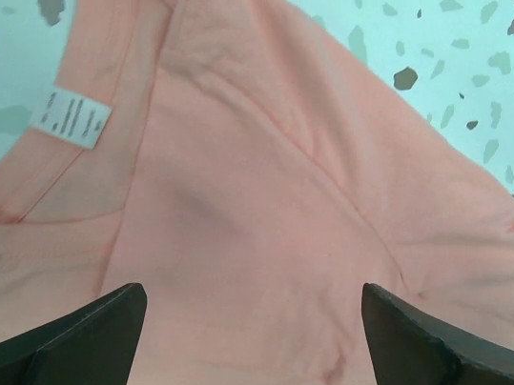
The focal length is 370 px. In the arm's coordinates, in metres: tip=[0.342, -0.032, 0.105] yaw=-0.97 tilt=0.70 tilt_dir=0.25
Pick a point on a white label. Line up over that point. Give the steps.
White label: at (71, 116)
Spot straight below the gripper: (216, 241)
Offset right in the picture ≈ -0.077 m
Offset up in the picture ≈ 0.073 m
Picture right, in the arm's axes = (cos(yaw), sin(yaw)) = (cos(-0.97), sin(-0.97)) = (0.565, -0.825)
Picture up, in the arm's axes = (-sin(yaw), cos(yaw)) = (0.825, 0.565)
Move = offset right · picture right + offset up · picture up = -0.077 · (0.565, -0.825) + 0.073 · (0.825, 0.565) = (0.017, 0.105) m
Goal = tip + move = (0.342, -0.032) + (0.017, 0.105) = (0.359, 0.073) m
Length of the move = √(0.017² + 0.105²) = 0.106 m
Lined up already (within 0.02 m)? 0.106 ≥ 0.02, so no
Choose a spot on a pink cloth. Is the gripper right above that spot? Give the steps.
Pink cloth: at (266, 217)
Spot straight below the gripper: (216, 241)
Offset right in the picture ≈ 0.033 m
Offset up in the picture ≈ 0.014 m
Picture right, in the arm's axes = (cos(yaw), sin(yaw)) = (cos(-0.97), sin(-0.97)) = (0.565, -0.825)
Picture up, in the arm's axes = (-sin(yaw), cos(yaw)) = (0.825, 0.565)
Move = offset right · picture right + offset up · picture up = 0.033 · (0.565, -0.825) + 0.014 · (0.825, 0.565) = (0.030, -0.019) m
Goal = tip + move = (0.342, -0.032) + (0.030, -0.019) = (0.372, -0.051) m
Length of the move = √(0.030² + (-0.019)²) = 0.036 m
Lined up (within 0.02 m)? 0.036 ≥ 0.02, so no
